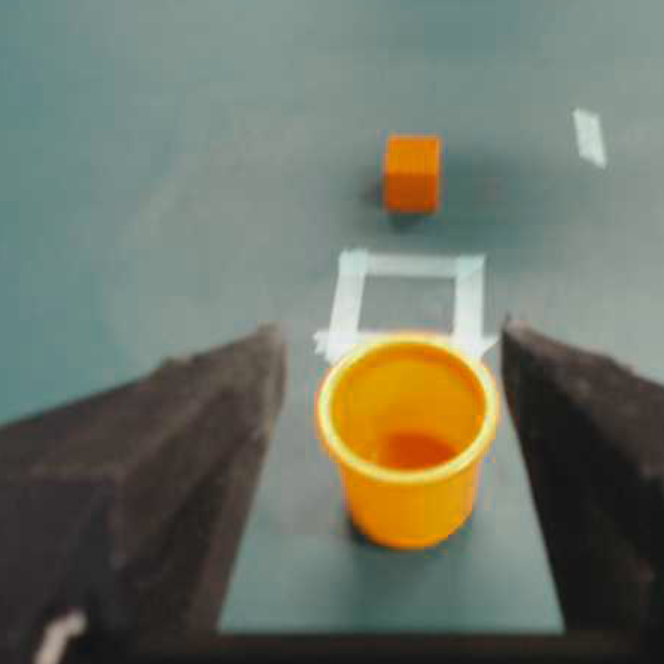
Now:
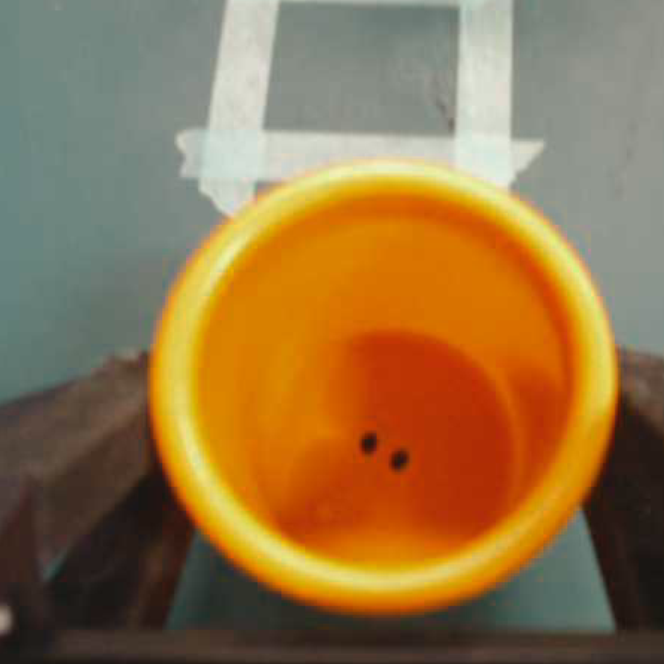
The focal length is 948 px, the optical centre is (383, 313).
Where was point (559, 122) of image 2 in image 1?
[504, 331]
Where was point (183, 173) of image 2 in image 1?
[316, 352]
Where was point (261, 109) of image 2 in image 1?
[356, 322]
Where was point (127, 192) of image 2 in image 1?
[289, 359]
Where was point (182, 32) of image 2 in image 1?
[316, 288]
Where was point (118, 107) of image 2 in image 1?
[284, 321]
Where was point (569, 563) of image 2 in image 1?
[505, 522]
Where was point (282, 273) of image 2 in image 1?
[378, 358]
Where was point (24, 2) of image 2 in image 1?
[235, 273]
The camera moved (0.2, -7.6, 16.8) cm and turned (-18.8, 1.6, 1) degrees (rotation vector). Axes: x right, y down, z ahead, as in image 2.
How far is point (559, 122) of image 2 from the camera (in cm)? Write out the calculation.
Same point in image 1: (504, 331)
Lens distortion: small
With the camera's turn undone = (504, 331) rotated by (18.8, -1.6, -1) degrees = (480, 9)
Disparity in y = 9 - 122 = -113 px
Pixels from centre = 9 - 313 = -304 px
Depth = (focal length × move down - pixels from centre × move ahead) / disparity = (948 × (-7.6) - (-304) × 16.8) / (-113) = (-7204.8 - (-5107.2)) / (-113) = -2097.6 / (-113) = 18.6 cm
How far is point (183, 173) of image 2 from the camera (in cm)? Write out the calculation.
Same point in image 1: (316, 352)
Lens distortion: small
With the camera's turn undone = (316, 352) rotated by (18.8, -1.6, -1) degrees = (284, 34)
Disparity in y = 34 - 173 = -139 px
Pixels from centre = 34 - 313 = -279 px
Depth = (focal length × move down - pixels from centre × move ahead) / disparity = (948 × (-7.6) - (-279) × 16.8) / (-139) = (-7204.8 - (-4687.2)) / (-139) = -2517.6 / (-139) = 18.1 cm
